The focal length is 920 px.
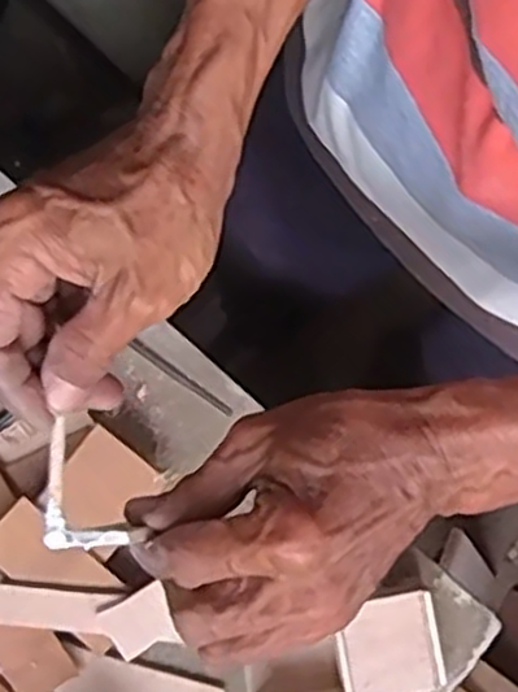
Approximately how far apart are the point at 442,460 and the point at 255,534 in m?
0.076

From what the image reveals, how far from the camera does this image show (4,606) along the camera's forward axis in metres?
0.573

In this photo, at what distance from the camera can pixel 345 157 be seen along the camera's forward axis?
0.483 meters

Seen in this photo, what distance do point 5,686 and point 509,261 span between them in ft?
1.354

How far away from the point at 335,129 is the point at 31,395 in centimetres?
22.5

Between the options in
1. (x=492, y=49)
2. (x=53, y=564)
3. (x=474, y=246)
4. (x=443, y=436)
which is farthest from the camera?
(x=53, y=564)

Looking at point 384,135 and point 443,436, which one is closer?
point 443,436

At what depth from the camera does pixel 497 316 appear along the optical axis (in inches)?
19.20

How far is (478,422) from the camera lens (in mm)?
337

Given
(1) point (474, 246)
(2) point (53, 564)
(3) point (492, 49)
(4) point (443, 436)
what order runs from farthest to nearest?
1. (2) point (53, 564)
2. (1) point (474, 246)
3. (4) point (443, 436)
4. (3) point (492, 49)

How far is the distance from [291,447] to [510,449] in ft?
0.264

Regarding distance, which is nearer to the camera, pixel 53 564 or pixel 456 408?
pixel 456 408

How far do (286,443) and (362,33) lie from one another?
21.4 centimetres

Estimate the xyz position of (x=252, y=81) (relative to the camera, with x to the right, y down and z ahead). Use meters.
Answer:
(-0.002, -0.101, 0.348)

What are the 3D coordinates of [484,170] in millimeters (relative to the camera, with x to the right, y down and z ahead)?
(93, -72, 378)

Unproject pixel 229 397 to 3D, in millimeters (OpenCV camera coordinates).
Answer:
(-21, 36, 641)

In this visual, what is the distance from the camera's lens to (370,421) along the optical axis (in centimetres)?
33.9

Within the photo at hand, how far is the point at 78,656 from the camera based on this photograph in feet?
1.979

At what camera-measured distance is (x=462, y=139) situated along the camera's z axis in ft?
1.267

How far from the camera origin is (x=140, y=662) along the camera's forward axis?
1.967 ft

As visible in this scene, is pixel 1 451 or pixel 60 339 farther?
pixel 1 451

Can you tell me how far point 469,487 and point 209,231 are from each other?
13.6 cm

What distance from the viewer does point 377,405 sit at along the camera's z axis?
343 millimetres
